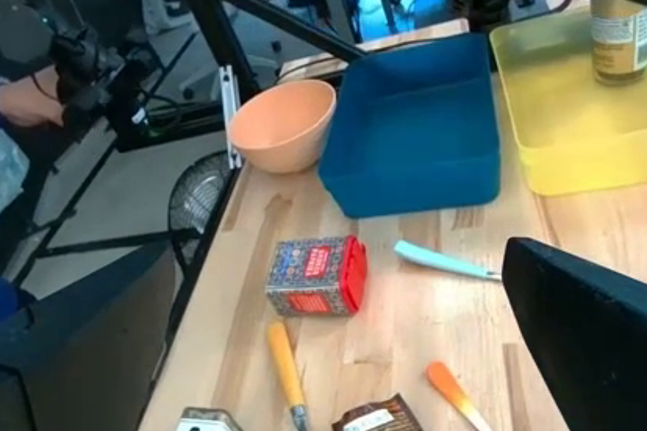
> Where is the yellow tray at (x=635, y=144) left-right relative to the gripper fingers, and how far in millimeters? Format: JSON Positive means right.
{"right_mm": 268}
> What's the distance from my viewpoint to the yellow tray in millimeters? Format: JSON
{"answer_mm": 425}
